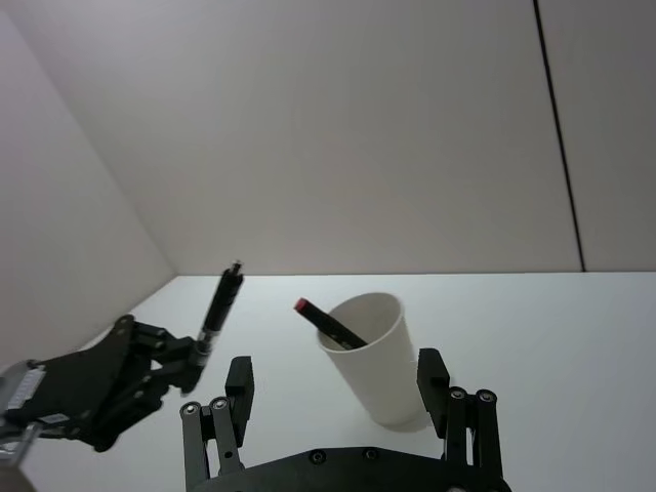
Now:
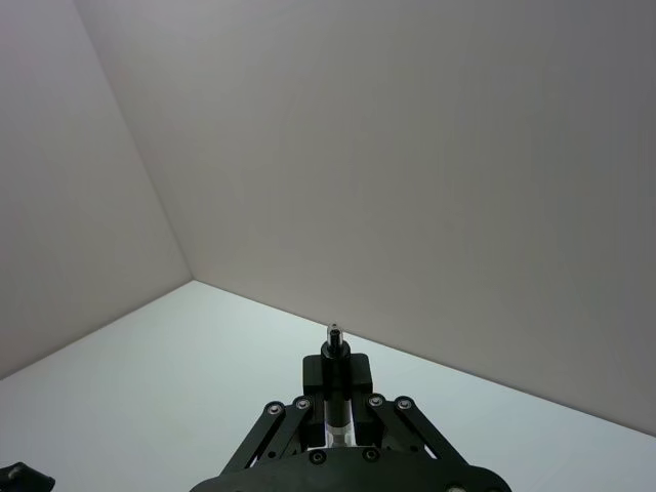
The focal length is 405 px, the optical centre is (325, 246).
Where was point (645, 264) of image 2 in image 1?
[503, 157]
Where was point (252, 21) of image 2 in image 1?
[211, 40]
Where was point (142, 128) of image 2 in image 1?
[111, 147]
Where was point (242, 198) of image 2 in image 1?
[218, 186]
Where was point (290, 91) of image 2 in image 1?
[249, 90]
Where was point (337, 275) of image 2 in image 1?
[309, 229]
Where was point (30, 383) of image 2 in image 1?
hidden
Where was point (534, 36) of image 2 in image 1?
[410, 27]
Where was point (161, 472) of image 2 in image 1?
[204, 401]
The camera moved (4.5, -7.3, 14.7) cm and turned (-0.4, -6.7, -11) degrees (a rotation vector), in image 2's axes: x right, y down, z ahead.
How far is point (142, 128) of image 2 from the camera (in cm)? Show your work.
Match in image 1: (111, 147)
Lens distortion: small
Corrected for the turn = (111, 147) rotated by (0.4, 6.7, 11) degrees = (189, 116)
Parallax in x = 189 − 142 = 47 px
Pixels from centre = 189 − 325 = -136 px
Depth = (focal length × move right − pixels from centre × move ahead) ÷ parallax = (405 × 4.5 − (-136) × 14.7) ÷ 47 = (1822.5 − (-1999.2)) ÷ 47 = 3821.7 ÷ 47 = 81.3 cm
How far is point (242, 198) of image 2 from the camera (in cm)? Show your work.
Match in image 1: (218, 186)
Lens distortion: small
Corrected for the turn = (218, 186) rotated by (0.4, 6.7, 11) degrees = (280, 170)
Parallax in x = 280 − 242 = 38 px
Pixels from centre = 280 − 325 = -45 px
Depth = (focal length × move right − pixels from centre × move ahead) ÷ parallax = (405 × 4.5 − (-45) × 14.7) ÷ 38 = (1822.5 − (-661.5)) ÷ 38 = 2484 ÷ 38 = 65.4 cm
